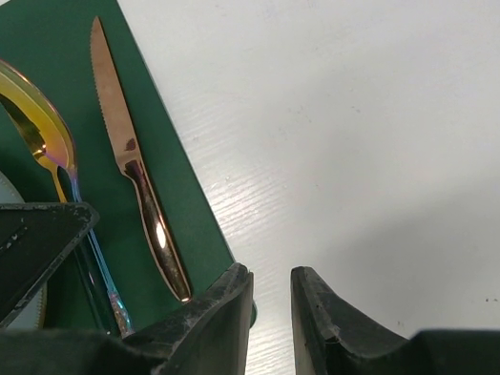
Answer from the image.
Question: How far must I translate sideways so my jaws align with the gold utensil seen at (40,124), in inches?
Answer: 4.9 in to the left

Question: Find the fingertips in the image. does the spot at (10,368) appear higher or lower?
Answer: lower

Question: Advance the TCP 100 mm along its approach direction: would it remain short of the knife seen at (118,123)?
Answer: yes

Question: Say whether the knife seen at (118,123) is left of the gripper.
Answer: yes

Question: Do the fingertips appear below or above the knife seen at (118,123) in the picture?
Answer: below

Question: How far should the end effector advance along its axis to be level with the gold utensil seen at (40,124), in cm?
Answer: 8.8 cm

